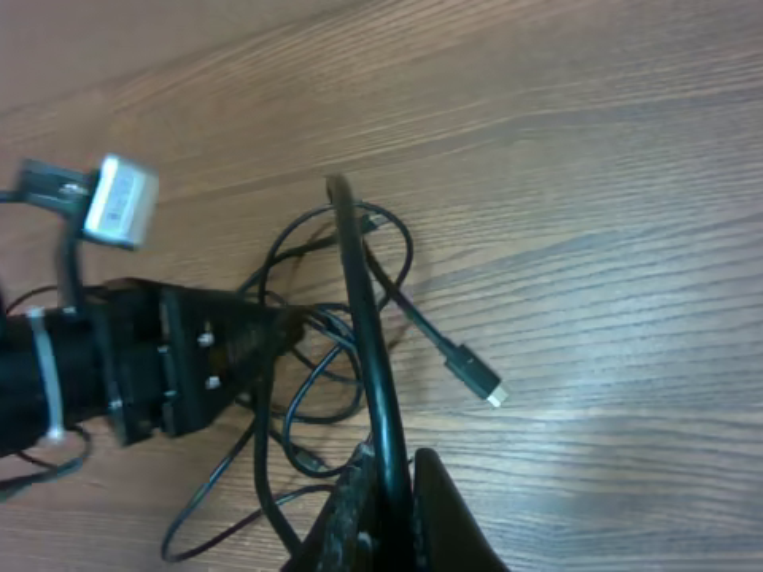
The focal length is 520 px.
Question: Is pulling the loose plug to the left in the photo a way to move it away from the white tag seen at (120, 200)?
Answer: no

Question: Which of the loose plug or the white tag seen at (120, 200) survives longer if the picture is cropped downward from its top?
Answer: the loose plug

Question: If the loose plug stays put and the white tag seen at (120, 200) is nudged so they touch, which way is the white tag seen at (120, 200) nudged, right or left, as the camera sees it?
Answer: right

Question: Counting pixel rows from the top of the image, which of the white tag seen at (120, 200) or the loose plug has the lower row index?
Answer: the white tag

